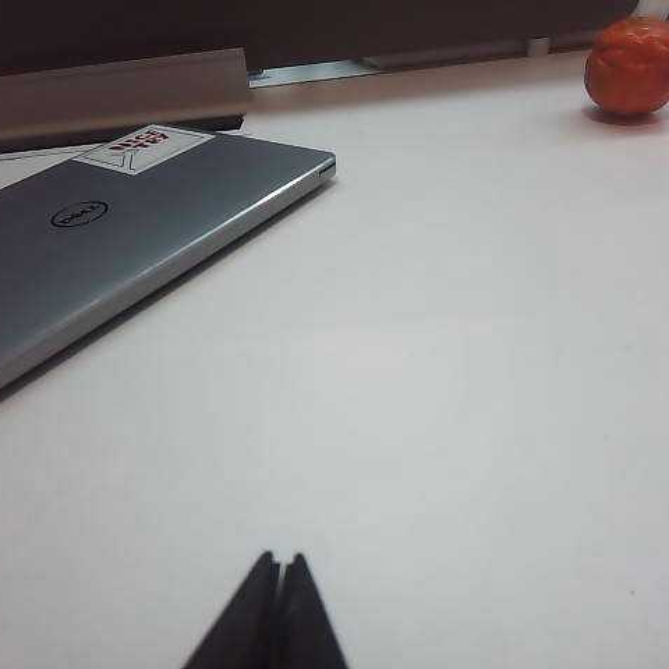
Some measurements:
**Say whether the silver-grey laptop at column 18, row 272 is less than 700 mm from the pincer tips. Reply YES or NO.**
YES.

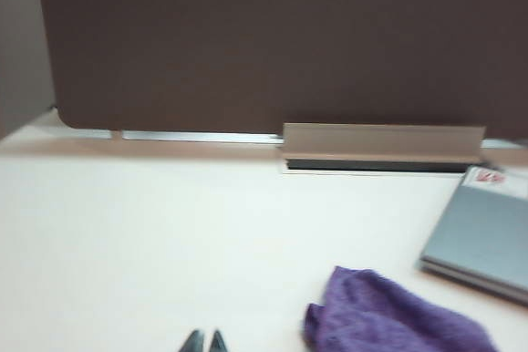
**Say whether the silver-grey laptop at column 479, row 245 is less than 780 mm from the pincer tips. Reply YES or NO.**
YES.

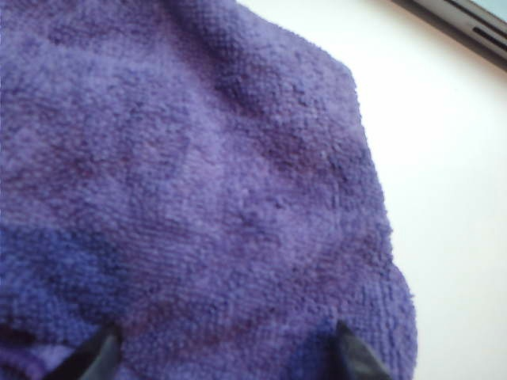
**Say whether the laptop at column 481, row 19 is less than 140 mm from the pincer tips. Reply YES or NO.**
NO.

